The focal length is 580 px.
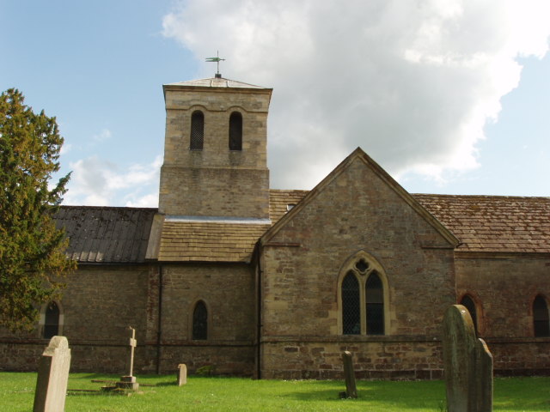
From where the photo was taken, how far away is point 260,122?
87.1 feet

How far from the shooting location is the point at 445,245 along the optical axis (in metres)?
20.0

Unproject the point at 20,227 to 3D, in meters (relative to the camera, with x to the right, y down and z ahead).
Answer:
(-8.61, 0.74, 19.45)

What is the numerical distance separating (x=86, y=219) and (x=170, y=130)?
17.8ft

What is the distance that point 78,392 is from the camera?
14031 mm

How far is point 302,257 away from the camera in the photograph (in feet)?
64.0

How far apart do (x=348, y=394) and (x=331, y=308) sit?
18.1ft

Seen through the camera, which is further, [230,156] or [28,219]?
[230,156]

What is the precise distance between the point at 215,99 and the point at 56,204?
342 inches

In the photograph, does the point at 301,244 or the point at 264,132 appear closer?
the point at 301,244

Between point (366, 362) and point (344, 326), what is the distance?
135 centimetres

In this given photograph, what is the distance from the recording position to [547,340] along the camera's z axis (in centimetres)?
2234

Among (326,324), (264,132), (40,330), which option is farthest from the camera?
(264,132)

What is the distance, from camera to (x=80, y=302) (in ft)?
74.8

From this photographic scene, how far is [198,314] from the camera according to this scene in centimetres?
2222

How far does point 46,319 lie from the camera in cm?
2267

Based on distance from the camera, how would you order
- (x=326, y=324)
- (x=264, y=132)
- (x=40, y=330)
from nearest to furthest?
(x=326, y=324) → (x=40, y=330) → (x=264, y=132)

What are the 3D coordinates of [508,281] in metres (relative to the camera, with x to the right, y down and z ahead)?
(9.30, 3.03, 22.97)

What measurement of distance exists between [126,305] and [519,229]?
55.0 feet

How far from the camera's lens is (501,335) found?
2222cm

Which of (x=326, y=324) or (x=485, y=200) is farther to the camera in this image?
(x=485, y=200)

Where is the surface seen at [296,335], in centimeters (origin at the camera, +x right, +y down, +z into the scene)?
(72, 422, 1880)

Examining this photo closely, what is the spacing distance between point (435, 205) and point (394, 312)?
840 centimetres
